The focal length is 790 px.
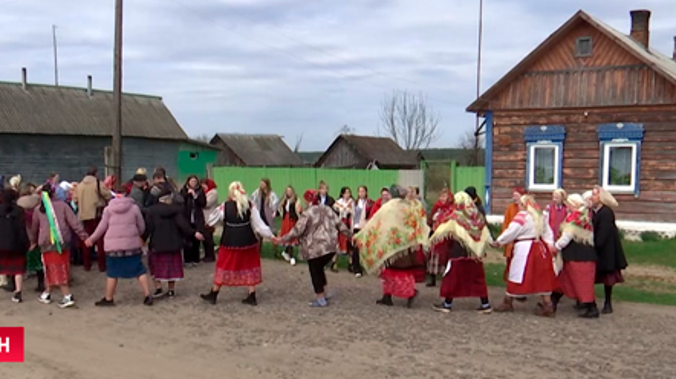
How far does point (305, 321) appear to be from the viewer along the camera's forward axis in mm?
9852

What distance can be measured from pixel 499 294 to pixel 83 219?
279 inches

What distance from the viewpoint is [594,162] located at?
21.0 meters

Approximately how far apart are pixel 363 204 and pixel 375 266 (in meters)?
4.59

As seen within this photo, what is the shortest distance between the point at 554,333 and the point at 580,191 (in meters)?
12.3

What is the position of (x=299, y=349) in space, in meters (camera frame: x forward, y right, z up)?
(8.41, -0.42, -1.71)

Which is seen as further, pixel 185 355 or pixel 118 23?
pixel 118 23

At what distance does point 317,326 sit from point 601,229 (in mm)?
4172

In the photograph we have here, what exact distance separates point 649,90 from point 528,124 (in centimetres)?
310

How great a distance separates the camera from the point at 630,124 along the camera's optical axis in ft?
67.2

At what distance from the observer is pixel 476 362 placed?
26.1ft

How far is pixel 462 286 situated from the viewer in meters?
10.8

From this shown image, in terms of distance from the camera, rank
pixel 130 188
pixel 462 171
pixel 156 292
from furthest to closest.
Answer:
pixel 462 171 → pixel 130 188 → pixel 156 292

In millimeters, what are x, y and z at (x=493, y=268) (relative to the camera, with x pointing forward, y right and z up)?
(15069, 2910, -1488)

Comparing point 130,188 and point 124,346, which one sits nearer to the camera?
point 124,346

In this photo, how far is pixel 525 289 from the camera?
1055 centimetres

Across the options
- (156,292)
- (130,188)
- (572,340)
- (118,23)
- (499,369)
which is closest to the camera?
(499,369)

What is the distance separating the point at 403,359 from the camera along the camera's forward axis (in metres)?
8.01

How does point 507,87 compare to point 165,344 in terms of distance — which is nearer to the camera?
point 165,344

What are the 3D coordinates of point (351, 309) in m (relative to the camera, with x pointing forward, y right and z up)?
(10.70, 0.17, -1.62)

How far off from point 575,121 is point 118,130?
12.1m

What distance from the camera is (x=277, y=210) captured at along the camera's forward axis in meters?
16.0

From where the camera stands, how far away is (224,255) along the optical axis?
36.0 feet
